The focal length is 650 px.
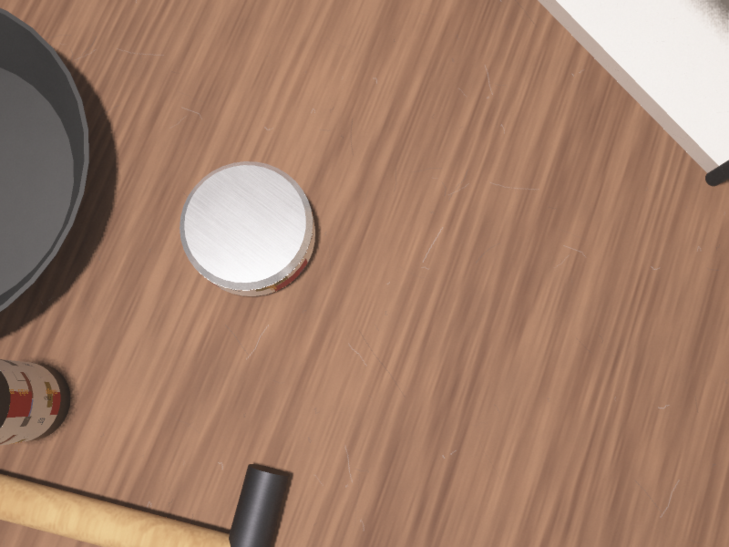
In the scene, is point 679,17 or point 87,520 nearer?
point 87,520

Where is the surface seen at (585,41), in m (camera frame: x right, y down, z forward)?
(0.160, -0.168, 0.469)

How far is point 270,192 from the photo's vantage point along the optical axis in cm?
41.5

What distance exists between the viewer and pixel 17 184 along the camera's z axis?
0.445m

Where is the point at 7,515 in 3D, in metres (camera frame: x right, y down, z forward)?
(-0.213, 0.145, 0.387)

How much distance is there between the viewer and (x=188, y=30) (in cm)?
47.3

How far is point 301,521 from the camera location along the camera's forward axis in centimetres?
41.1

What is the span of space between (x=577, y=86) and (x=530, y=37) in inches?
1.95

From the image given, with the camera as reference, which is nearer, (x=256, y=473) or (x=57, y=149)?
(x=256, y=473)

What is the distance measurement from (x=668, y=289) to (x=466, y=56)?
0.217 metres

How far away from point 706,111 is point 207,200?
347 mm

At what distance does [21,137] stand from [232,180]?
0.535 ft

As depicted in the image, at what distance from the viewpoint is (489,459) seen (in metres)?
0.420

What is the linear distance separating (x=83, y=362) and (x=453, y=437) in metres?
0.248

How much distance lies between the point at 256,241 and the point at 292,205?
3.2 cm

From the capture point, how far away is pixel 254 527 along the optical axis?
38.5cm

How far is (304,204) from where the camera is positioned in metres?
0.415

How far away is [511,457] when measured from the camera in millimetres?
420

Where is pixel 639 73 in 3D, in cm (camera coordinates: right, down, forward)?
(19.3, -14.1, 45.5)

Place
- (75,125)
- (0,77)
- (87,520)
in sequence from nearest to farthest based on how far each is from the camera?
(87,520)
(75,125)
(0,77)

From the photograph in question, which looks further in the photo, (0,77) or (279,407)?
(0,77)

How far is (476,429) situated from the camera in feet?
1.389

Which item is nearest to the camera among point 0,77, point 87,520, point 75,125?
point 87,520
